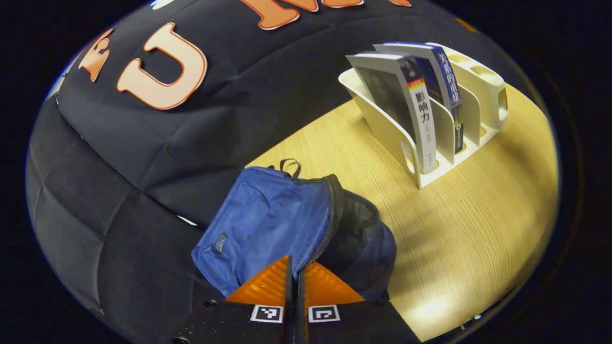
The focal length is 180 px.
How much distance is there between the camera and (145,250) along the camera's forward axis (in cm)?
40.8

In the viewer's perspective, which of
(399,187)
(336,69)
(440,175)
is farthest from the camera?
(336,69)

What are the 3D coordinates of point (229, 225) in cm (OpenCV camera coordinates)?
(-17.0, 13.6, 35.5)

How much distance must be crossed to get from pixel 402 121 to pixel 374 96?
9.3 cm

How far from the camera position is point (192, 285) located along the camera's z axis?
0.477m

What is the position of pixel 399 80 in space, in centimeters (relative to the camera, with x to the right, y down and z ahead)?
(12.1, -13.2, 17.6)

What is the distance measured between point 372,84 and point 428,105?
0.418 feet

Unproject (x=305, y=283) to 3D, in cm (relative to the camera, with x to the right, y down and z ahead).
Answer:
(0.1, 7.7, 8.9)

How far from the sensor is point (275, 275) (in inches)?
3.84

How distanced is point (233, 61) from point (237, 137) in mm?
323

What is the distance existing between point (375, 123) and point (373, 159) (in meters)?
0.104

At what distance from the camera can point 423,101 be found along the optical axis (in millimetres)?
180

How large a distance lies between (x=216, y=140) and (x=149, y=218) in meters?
0.482

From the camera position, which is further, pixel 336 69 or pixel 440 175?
pixel 336 69

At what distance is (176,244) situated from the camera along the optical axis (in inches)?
21.47

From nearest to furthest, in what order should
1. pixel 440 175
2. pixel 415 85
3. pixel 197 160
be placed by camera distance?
pixel 415 85 < pixel 440 175 < pixel 197 160

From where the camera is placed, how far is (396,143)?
0.284 metres

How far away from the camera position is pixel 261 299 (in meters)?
0.070

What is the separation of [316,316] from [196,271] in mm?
785

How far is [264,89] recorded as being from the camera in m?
0.498

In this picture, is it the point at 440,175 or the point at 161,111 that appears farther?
the point at 161,111

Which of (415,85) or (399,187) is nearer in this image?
(415,85)

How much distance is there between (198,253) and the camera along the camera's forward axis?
13.19 inches
